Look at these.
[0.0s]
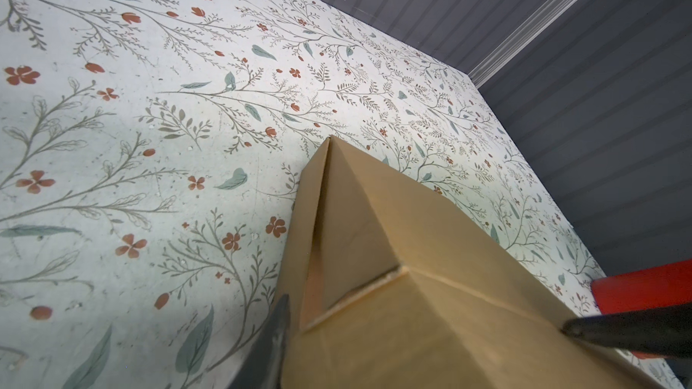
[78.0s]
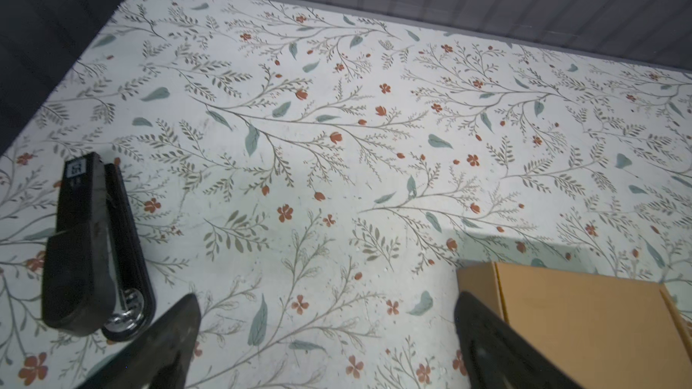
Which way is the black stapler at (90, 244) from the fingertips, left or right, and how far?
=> Probably 160 mm left.
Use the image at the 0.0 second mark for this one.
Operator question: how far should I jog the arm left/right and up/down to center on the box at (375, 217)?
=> It needs 22 mm right and 20 mm up.
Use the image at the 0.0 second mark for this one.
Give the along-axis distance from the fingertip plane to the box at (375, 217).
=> Around 25 mm forward.
